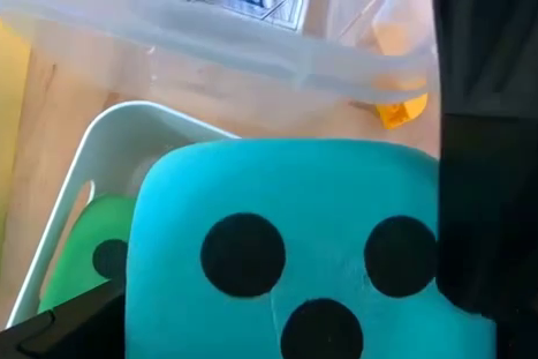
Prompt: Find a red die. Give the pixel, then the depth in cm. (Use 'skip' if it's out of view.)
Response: skip

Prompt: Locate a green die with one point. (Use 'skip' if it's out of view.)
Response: (95, 260)

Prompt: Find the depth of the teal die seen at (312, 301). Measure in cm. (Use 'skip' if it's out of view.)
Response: 7.5

